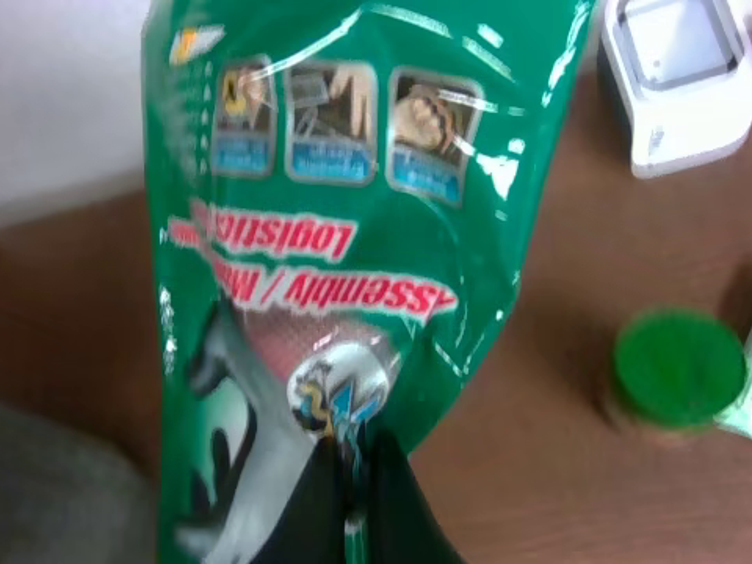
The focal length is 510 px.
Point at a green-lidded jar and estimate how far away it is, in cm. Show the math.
Pixel: (680, 376)
Endpoints: (679, 309), (679, 431)
Size in pixels = 431 - 309 = 122 px
Real size ~ 6.9 cm
Distance from the camera = focal length * real size / size in pixels = 510 * 6.9 / 122 = 28.8 cm
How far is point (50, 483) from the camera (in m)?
0.310
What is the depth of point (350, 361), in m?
0.089
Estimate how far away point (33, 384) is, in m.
0.518
